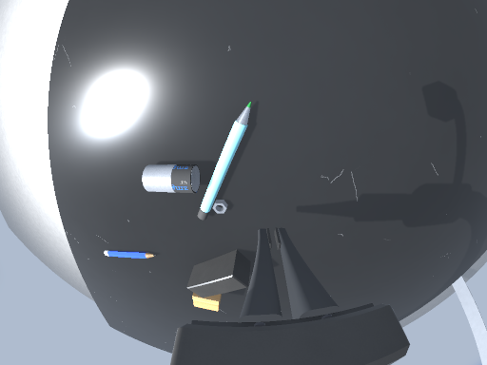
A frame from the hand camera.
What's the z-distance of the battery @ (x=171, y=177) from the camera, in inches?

6.4

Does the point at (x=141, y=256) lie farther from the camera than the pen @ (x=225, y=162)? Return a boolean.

True

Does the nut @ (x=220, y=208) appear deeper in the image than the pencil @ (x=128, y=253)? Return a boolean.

False

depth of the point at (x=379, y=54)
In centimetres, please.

11.1

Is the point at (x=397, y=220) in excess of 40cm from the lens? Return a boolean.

False

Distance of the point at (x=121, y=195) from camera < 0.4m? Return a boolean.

True

